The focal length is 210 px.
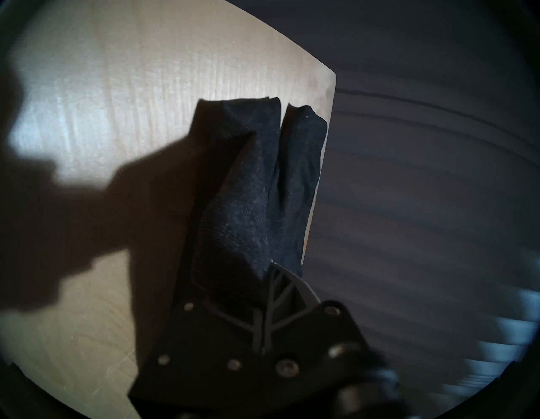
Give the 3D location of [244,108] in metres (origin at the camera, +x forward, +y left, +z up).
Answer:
(0.174, 0.019, 0.087)

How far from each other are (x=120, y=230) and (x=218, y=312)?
8.8 cm

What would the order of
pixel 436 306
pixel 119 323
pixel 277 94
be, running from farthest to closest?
pixel 436 306 > pixel 277 94 > pixel 119 323

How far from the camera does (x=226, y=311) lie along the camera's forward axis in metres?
0.080

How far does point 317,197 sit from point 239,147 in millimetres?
998

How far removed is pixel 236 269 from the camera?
9.4cm

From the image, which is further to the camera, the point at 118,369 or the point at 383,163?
the point at 383,163

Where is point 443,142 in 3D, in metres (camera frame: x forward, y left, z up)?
(0.727, -0.726, 0.269)

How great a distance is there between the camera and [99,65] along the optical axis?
0.266 ft

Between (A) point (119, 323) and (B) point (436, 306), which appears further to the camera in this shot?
(B) point (436, 306)

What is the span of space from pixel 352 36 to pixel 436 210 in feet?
2.746

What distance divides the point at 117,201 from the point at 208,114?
0.301 feet

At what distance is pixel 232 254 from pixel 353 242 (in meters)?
1.134

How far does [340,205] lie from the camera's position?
41.84 inches

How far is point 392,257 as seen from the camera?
1023 millimetres

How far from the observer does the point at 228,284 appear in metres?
0.093

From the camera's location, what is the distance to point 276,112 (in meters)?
0.205

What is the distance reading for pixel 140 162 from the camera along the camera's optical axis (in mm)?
120

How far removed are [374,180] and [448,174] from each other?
12.60 inches

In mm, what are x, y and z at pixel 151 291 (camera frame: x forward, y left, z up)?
(155, 91, -67)

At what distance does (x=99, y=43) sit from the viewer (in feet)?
0.247

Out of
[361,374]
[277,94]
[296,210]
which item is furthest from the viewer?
[296,210]

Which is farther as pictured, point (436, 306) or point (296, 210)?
point (436, 306)
